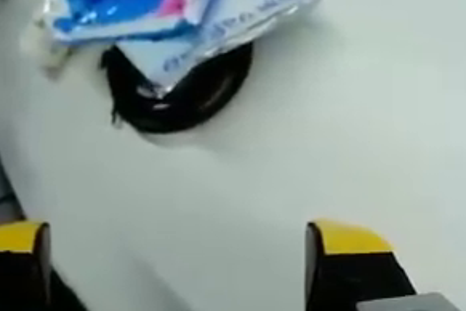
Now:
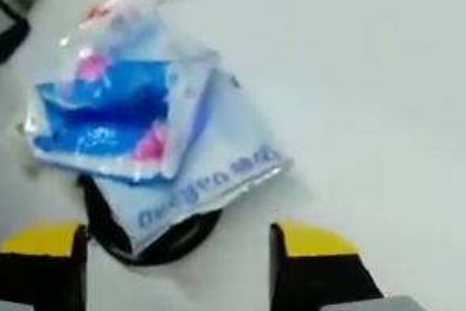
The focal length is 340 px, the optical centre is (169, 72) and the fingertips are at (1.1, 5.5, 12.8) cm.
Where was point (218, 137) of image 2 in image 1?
out of view
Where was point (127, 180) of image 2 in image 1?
[150, 36]
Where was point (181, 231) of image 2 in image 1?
[209, 86]
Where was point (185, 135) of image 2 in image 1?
out of view
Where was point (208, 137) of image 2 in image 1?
out of view
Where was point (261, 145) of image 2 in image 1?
out of view
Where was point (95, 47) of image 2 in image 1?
out of view
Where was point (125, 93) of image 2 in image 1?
out of view
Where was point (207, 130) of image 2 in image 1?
out of view
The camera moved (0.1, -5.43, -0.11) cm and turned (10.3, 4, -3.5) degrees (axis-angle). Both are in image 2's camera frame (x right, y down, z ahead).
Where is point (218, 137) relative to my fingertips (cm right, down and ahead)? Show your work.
Match in image 1: out of view, so can't triangulate
Estimated depth ≈ 21.8 cm
Right of the camera = (x - centre x) · depth / focal length = (218 - 169) · 21.8 / 340 = 3.1 cm
Down from the camera = (y - centre y) · depth / focal length = (137 - 72) · 21.8 / 340 = 4.2 cm
From the fingertips = (right, down, depth) - fingertips = (3.1, 4.2, 21.8) - (1.1, 5.5, 12.8) = (2.0, -1.3, 9.0) cm
Is that point where the fingertips would close? no
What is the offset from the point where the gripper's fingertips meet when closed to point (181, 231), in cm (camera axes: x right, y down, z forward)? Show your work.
Match in image 1: (209, 86)
Lens distortion: too large to triangulate
Estimated depth ≈ 19.8 cm
Right of the camera ≈ 0.8 cm
Down from the camera ≈ 10.0 cm
From the fingertips = (right, down, depth) - fingertips = (0.8, 10.0, 19.8) - (1.1, 5.5, 12.8) = (-0.3, 4.5, 7.0) cm
Is that point where the fingertips would close? no
